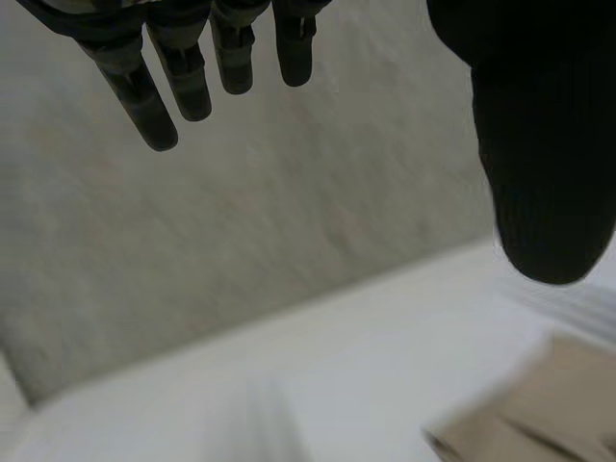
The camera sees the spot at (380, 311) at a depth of 65.3 cm.
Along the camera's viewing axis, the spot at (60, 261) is 61.8 cm out.
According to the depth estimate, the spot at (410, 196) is 75.7 cm from the camera.
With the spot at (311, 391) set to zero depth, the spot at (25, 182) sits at 9.8 cm.
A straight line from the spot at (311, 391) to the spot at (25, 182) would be 54.0 cm long.
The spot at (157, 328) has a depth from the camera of 67.4 cm.
